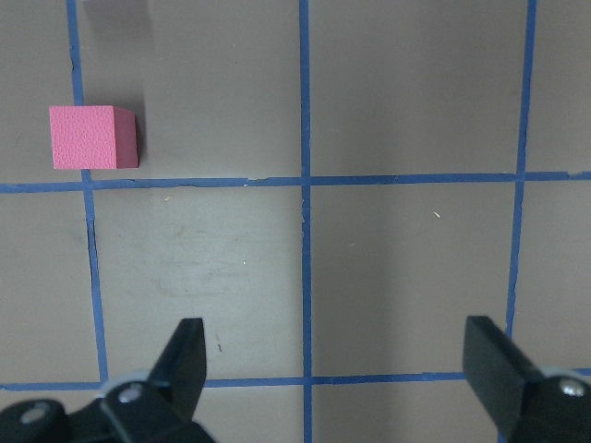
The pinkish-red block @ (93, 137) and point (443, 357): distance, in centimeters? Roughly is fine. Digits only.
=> 45
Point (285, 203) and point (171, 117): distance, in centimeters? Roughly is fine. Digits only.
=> 15
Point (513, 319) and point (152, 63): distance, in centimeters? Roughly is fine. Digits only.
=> 50
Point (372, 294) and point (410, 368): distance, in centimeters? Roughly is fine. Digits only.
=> 10
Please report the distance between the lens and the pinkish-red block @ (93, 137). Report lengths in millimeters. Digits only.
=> 407
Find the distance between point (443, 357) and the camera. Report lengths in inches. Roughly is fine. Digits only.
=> 20
